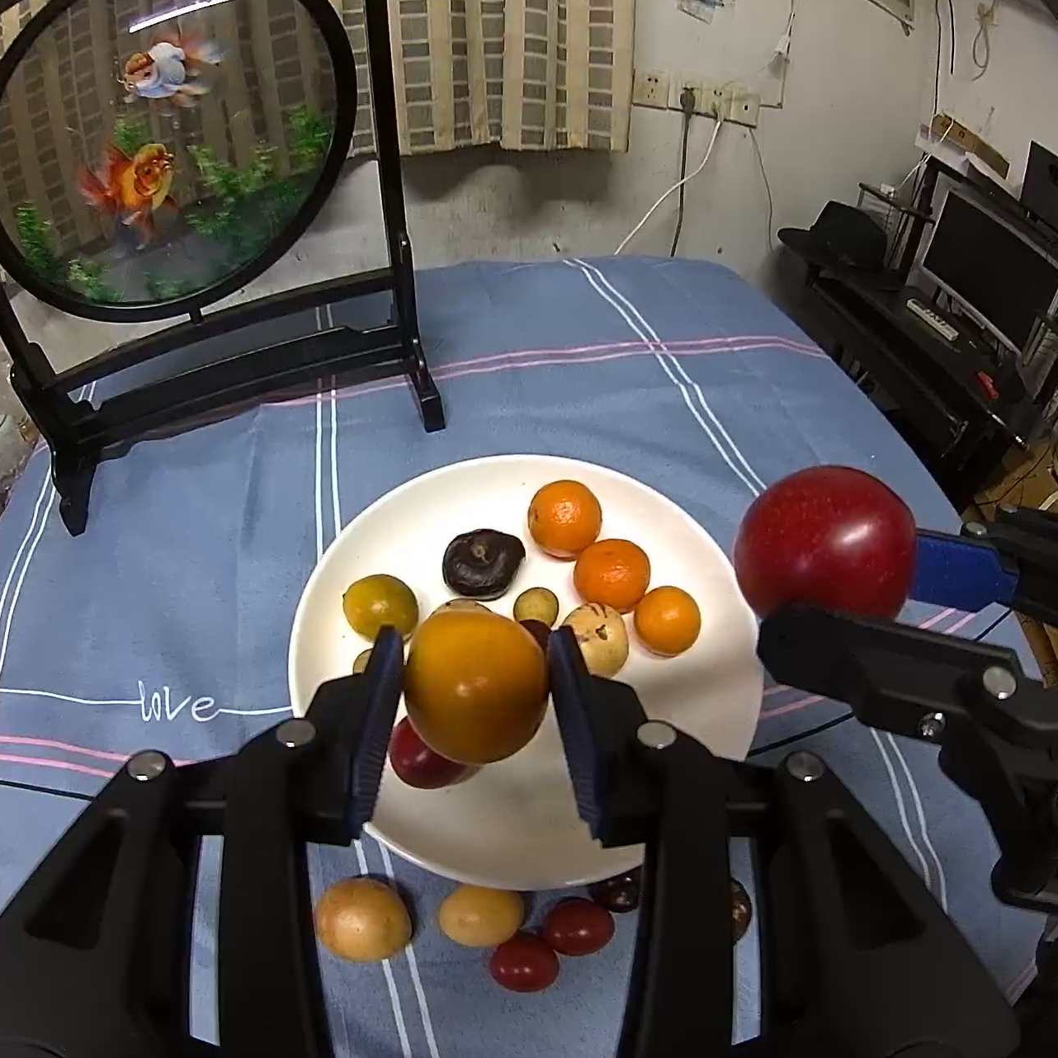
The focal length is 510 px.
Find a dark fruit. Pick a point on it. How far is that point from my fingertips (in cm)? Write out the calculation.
Where the fingertips would meet: at (471, 640), depth ≈ 13.1 cm
Dark fruit: at (483, 561), depth ≈ 28.7 cm
Forward = object depth - fingertip depth = 28.7 - 13.1 = 15.6 cm
Right of the fingertips ≈ 0.6 cm
Down from the fingertips ≈ -0.5 cm
Distance = √(forward² + right² + down²) = √(15.6² + 0.6² + (-0.5)²) = 15.6 cm
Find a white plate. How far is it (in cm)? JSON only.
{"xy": [706, 696], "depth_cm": 24.5}
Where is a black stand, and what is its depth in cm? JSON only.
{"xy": [161, 143], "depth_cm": 22.7}
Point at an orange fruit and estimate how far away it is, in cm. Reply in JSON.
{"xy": [476, 687], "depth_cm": 10.4}
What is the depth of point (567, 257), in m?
1.038
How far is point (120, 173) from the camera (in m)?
0.229
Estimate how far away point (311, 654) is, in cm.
25.4
